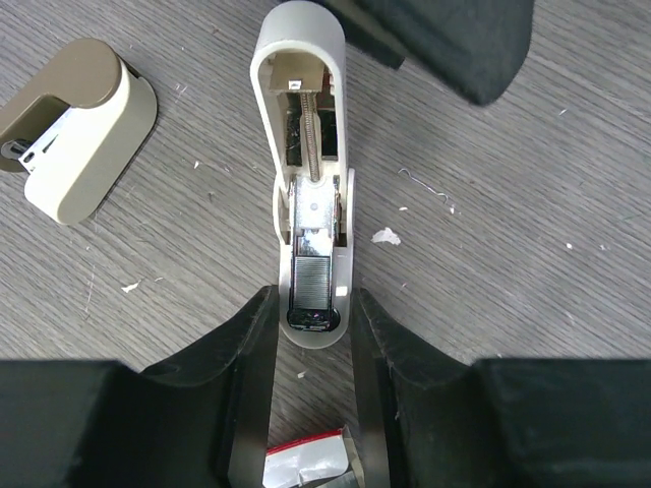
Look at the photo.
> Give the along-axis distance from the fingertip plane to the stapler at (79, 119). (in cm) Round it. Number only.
5
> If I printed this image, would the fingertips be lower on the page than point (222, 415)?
no
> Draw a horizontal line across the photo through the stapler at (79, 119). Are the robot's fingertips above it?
no
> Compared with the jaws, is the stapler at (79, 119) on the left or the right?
left
